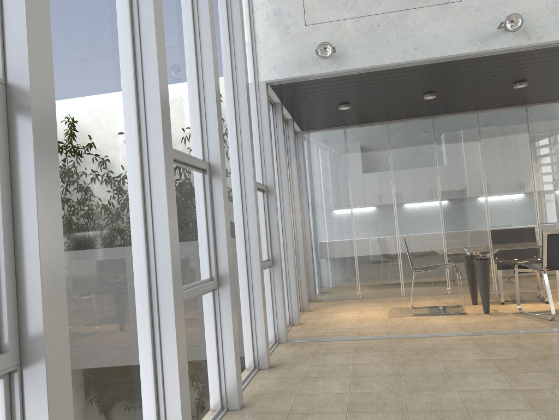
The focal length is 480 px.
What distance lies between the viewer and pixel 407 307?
641cm

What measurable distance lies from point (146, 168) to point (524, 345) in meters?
3.51

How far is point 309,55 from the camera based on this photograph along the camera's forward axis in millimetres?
4964

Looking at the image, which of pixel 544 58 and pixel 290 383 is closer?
pixel 290 383

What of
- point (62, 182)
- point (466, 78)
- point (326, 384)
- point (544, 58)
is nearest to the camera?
point (62, 182)

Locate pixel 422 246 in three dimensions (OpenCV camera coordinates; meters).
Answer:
(2.18, 0.55, 7.35)

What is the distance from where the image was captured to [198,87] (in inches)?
127

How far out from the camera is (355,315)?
6.15 metres

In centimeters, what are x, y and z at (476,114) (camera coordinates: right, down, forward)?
(297, -145, 730)

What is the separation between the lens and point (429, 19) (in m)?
4.76

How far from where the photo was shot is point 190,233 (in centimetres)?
286

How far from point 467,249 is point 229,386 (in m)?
3.73

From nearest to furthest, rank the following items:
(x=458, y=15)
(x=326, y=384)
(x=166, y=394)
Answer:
1. (x=166, y=394)
2. (x=326, y=384)
3. (x=458, y=15)

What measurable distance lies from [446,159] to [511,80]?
178 centimetres

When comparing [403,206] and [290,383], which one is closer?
[290,383]

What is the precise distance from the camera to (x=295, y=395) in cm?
331

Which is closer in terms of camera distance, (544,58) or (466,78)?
(544,58)

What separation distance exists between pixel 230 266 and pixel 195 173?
25.7 inches

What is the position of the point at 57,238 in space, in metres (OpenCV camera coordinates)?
(-0.67, 0.09, 1.45)

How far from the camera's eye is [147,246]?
2.28 metres

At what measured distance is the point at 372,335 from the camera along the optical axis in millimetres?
4939

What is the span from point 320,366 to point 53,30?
10.4 ft

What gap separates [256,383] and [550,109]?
19.9 feet
